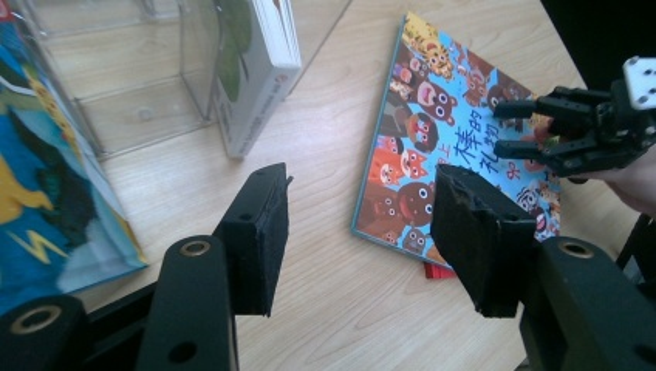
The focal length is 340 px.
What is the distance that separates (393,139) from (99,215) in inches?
9.57

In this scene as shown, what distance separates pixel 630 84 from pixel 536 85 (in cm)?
20.5

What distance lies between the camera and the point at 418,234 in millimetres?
307

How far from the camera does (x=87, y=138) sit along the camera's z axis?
9.39 inches

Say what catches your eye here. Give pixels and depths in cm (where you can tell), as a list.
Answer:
- blue book (39, 186): 16.8 cm
- white book (259, 73): 17.5 cm
- clear rack (132, 76)

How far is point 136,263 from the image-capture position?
215mm

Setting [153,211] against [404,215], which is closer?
[153,211]

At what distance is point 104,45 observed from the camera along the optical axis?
259mm

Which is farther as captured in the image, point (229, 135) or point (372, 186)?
point (372, 186)

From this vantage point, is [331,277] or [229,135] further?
[331,277]

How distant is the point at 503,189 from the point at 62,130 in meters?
0.396

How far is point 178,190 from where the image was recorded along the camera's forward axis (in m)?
0.253

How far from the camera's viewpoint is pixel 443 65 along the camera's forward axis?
0.381 metres

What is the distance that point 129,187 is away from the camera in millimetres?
241

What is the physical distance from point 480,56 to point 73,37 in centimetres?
44.7

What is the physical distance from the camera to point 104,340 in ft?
0.199

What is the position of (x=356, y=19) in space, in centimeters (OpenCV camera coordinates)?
(3.2, -18.5, 37.3)

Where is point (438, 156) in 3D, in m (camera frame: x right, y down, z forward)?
(0.113, -0.029, 0.343)
